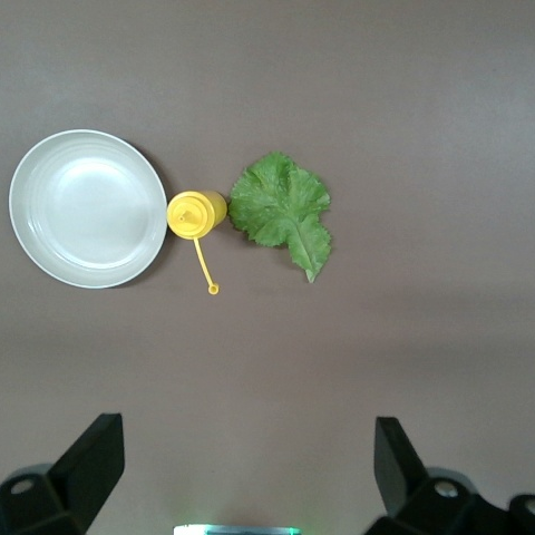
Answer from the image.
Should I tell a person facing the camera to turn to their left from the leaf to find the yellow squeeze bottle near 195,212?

no

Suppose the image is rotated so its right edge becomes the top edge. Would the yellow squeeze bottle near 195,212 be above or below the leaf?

below

